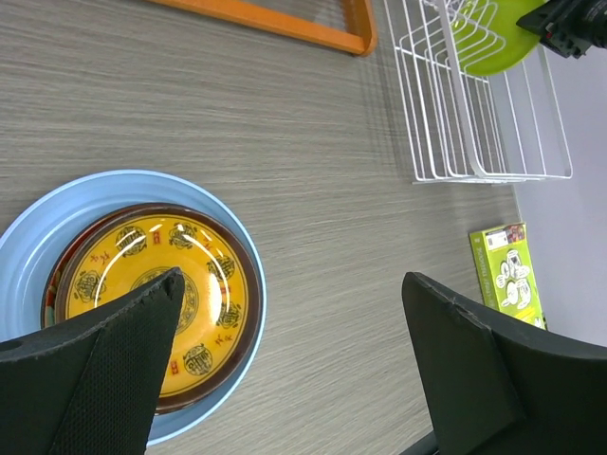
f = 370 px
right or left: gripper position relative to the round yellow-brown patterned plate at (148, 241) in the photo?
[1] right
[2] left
1

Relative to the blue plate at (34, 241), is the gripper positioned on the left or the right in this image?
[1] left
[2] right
2

